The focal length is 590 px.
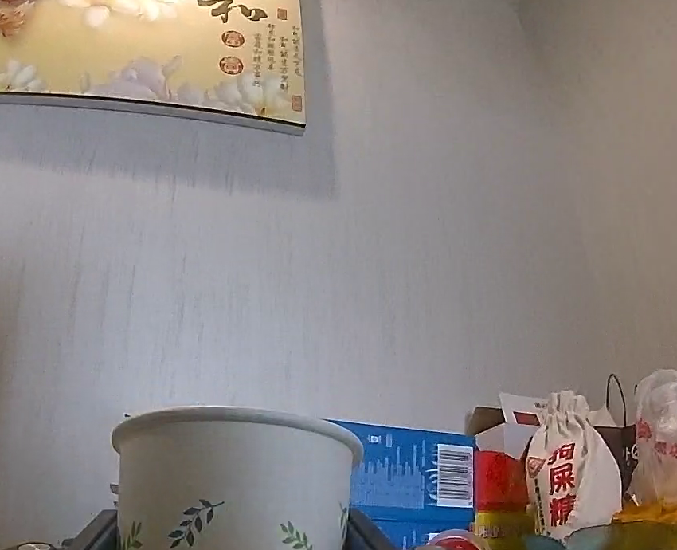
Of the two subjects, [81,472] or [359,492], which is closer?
[359,492]

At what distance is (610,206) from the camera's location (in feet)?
3.98

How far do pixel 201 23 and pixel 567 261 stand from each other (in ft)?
3.05

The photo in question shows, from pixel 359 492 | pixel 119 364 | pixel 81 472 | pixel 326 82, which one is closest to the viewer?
pixel 359 492

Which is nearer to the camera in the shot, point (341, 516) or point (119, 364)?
point (341, 516)

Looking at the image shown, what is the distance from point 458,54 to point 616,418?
37.57 inches

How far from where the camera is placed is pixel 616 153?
121.9 centimetres

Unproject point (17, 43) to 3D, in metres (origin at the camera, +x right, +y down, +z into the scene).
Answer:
(-0.620, -0.507, 1.027)

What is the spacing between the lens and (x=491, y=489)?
683mm

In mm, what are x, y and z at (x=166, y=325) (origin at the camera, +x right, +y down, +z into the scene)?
(-265, 75, 888)

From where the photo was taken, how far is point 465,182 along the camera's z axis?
1.23 m

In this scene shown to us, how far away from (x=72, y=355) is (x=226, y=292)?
26.5cm

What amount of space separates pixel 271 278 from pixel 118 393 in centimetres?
31.7

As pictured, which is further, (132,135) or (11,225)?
(132,135)

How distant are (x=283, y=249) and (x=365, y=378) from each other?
259mm

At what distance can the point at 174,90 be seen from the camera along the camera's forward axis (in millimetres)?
1083

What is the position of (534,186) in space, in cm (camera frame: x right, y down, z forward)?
(45.2, -21.2, 130.8)

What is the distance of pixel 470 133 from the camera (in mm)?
1314

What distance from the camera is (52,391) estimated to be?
0.78 m

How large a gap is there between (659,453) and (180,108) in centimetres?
95.9

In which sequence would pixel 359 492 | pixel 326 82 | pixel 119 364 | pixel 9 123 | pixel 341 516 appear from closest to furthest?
pixel 341 516 < pixel 359 492 < pixel 119 364 < pixel 9 123 < pixel 326 82

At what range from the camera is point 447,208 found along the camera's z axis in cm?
118.4

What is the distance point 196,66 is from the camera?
3.698ft
